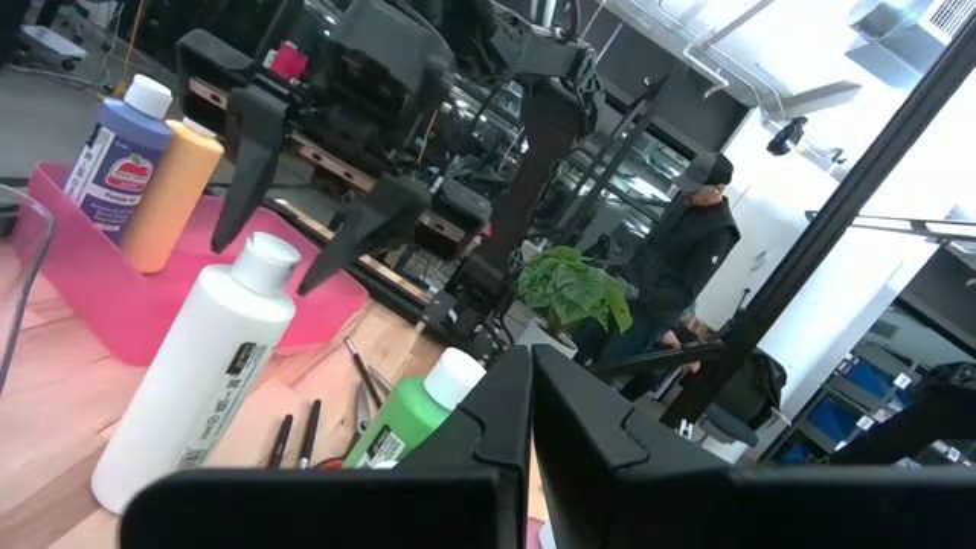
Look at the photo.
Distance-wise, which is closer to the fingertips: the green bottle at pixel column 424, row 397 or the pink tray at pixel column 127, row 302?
The green bottle, it's closer.
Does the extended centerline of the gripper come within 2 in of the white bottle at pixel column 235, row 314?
No.
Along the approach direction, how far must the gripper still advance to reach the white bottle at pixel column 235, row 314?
4.6 in forward.
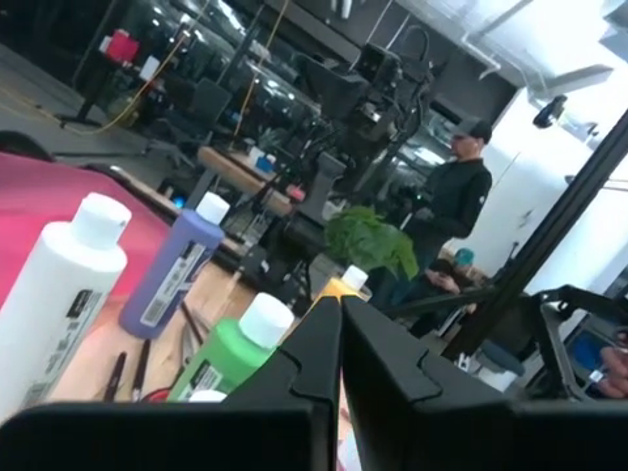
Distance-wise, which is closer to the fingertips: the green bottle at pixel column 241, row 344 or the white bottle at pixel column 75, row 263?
The green bottle, it's closer.
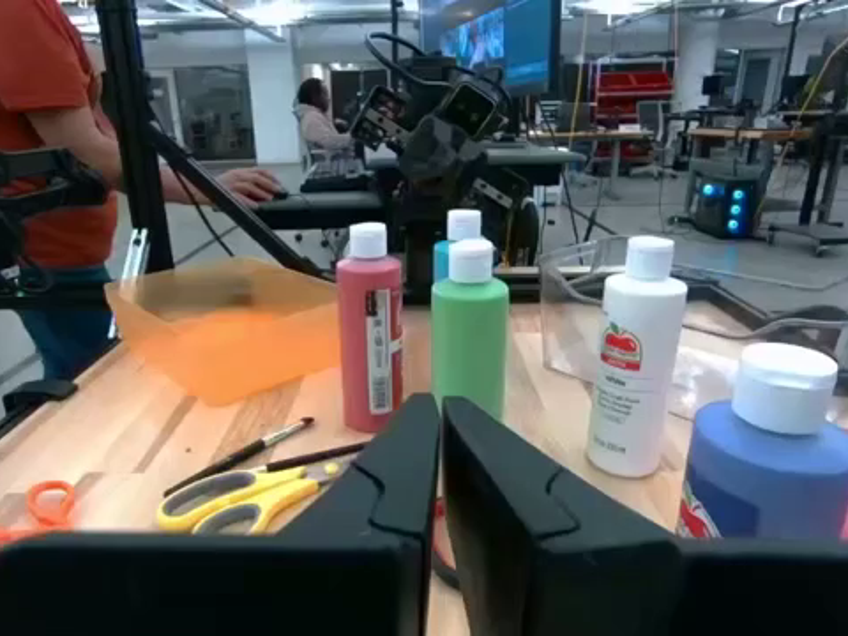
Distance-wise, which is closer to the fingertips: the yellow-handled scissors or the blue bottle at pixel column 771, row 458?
The blue bottle, it's closer.
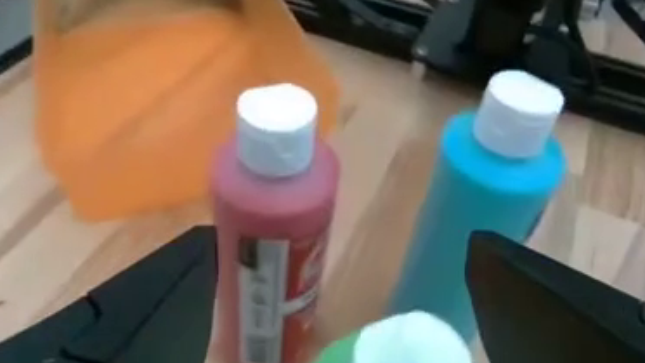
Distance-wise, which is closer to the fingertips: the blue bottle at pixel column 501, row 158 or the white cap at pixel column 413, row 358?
The white cap, it's closer.
